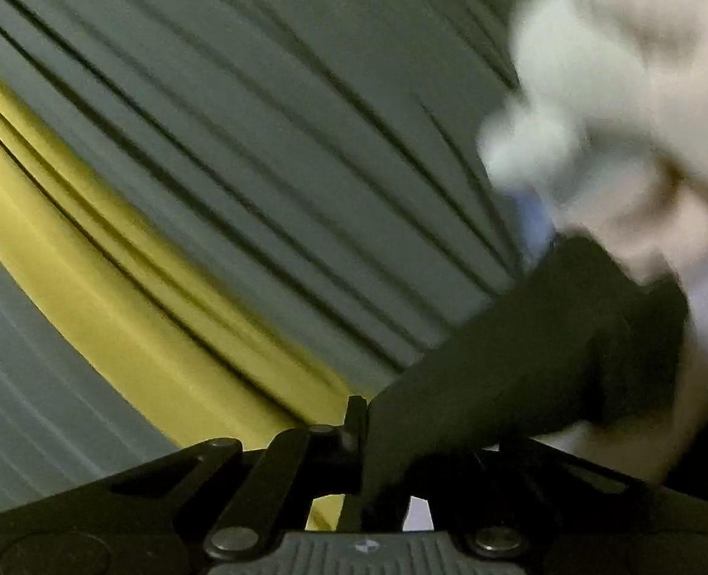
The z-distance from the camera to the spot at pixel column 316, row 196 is 98.6 cm.
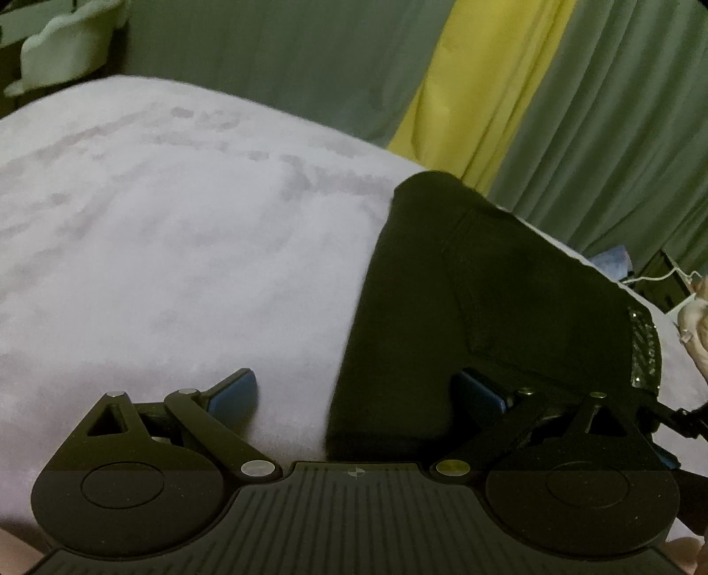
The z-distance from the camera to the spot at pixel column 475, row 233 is 23.6 cm.
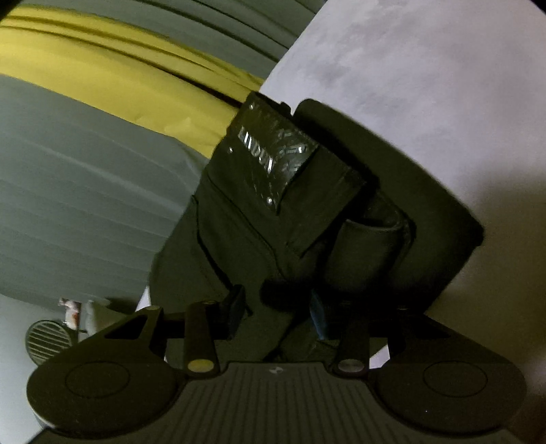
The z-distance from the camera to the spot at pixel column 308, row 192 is 13.7 cm.
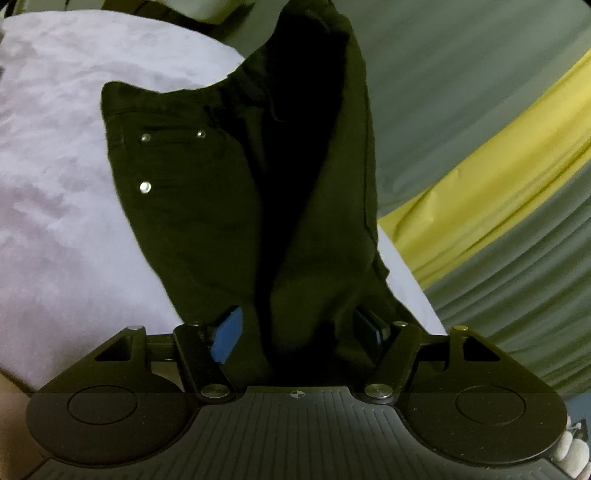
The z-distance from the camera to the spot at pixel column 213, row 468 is 3.7 cm.
